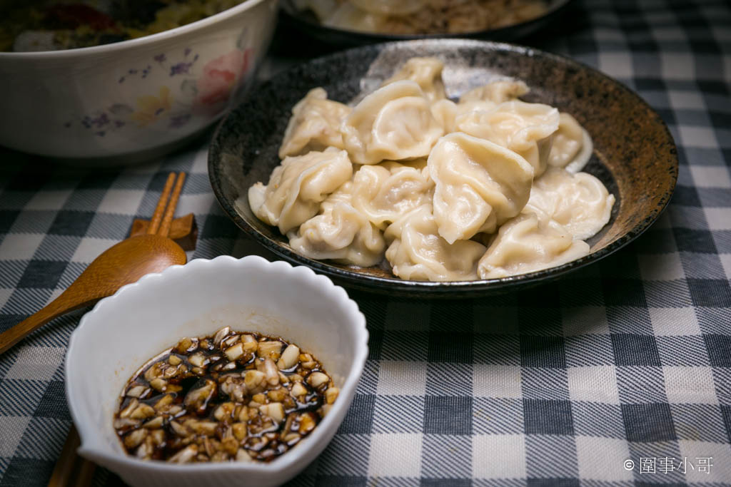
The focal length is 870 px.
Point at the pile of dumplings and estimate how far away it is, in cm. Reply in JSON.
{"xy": [435, 180], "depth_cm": 39.1}
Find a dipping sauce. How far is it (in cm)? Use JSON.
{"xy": [223, 401], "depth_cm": 32.6}
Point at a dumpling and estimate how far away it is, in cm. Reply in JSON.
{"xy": [528, 248], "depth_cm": 38.1}
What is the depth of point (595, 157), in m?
0.446
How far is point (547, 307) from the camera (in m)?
0.388
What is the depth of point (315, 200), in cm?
40.0
